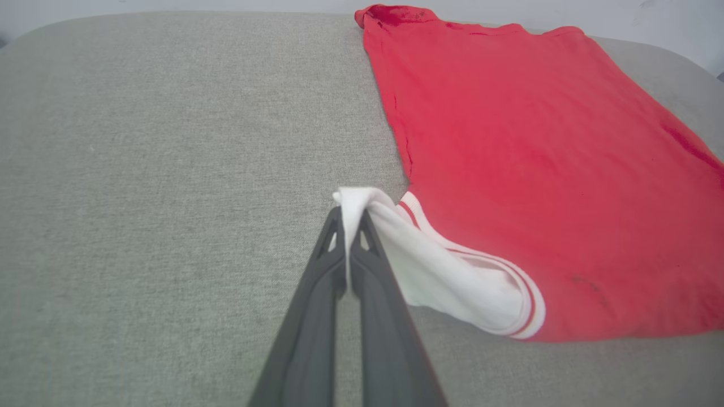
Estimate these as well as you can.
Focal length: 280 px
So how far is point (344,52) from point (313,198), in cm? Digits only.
19.3

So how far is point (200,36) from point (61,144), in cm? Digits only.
18.0

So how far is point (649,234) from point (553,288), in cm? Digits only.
11.4

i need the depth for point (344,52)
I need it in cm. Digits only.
30.1

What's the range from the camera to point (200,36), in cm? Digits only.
30.2

